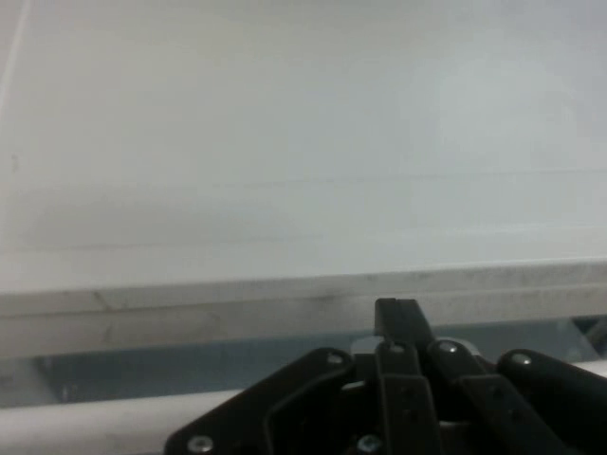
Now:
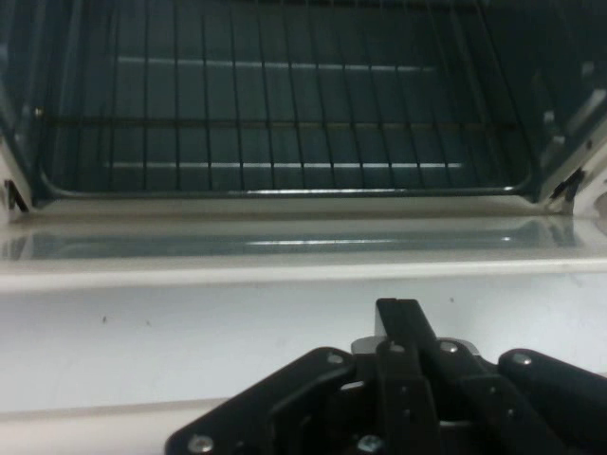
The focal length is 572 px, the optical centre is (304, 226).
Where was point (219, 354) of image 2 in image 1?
out of view
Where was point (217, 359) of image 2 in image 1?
out of view
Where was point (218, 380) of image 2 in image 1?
out of view
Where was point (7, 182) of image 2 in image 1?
out of view
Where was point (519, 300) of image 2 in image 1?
out of view
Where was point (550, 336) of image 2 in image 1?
out of view
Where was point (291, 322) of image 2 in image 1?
out of view
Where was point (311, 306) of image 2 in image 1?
out of view
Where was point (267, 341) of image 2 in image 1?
out of view
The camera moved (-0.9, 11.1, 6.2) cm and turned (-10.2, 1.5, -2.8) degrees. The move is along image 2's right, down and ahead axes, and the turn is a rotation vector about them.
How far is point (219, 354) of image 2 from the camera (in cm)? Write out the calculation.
In image 1: out of view, so can't triangulate
Depth ≈ 41.3 cm
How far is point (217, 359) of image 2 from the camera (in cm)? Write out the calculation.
In image 1: out of view, so can't triangulate
Depth ≈ 41.1 cm
